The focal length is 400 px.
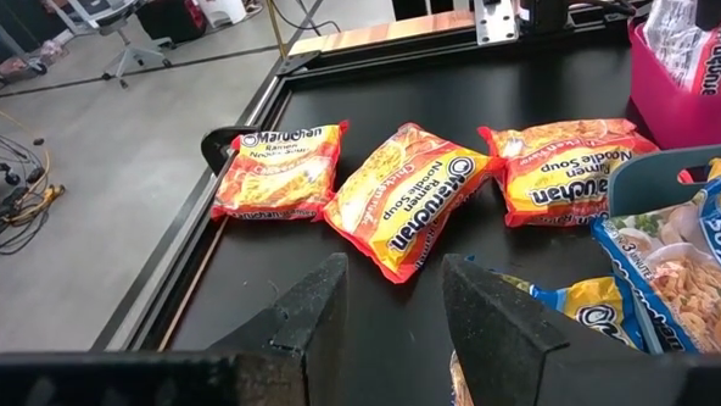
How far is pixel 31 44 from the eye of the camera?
390.6 centimetres

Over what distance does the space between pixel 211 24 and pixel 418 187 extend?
13.100 ft

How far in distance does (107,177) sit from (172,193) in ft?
1.944

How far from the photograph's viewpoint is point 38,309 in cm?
167.3

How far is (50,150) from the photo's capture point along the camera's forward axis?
274.8 cm

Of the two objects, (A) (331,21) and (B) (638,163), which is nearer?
(B) (638,163)

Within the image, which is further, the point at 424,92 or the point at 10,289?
the point at 10,289

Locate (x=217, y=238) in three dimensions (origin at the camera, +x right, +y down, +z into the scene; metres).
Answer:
(-0.151, 0.037, 0.415)

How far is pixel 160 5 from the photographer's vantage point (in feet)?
11.181

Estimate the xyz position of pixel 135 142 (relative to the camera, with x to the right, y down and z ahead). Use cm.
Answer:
(-143.8, -39.0, 250.3)

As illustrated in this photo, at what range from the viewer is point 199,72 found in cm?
304.4

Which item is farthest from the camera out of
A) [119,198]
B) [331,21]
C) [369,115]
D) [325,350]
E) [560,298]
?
[331,21]

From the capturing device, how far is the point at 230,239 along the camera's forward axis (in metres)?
0.409

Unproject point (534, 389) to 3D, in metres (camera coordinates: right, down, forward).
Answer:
(0.027, 0.029, 0.062)

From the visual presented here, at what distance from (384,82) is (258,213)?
0.868ft

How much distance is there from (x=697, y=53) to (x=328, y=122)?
36.5 cm

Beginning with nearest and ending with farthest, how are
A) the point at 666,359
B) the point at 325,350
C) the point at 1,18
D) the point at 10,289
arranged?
the point at 666,359 → the point at 325,350 → the point at 10,289 → the point at 1,18

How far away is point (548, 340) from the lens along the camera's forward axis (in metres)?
0.061

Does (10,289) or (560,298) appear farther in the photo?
(10,289)

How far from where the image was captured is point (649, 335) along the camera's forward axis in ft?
0.661

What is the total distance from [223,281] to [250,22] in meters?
3.684

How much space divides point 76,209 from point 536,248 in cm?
250.6

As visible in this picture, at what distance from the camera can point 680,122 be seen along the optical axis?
30.4 cm
